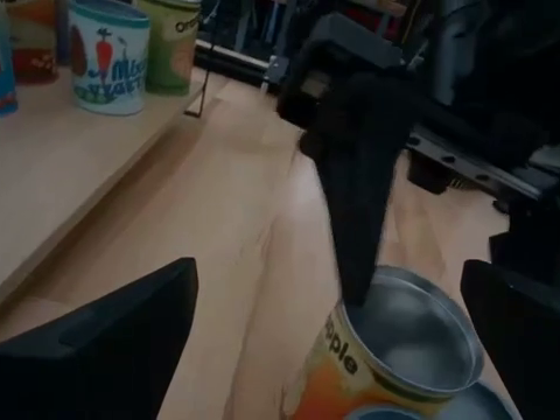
Quick one: depth of the can at (x=397, y=355) in centimetres? Digits only.
Answer: 16
Looking at this frame, should the TCP go left to align with the can at (x=397, y=355)? Return a boolean.
Answer: False
Find how much the can at (x=397, y=355) is above or below the end effector axis, per the wrist camera. (Unit: centimetres)
Answer: down: 6
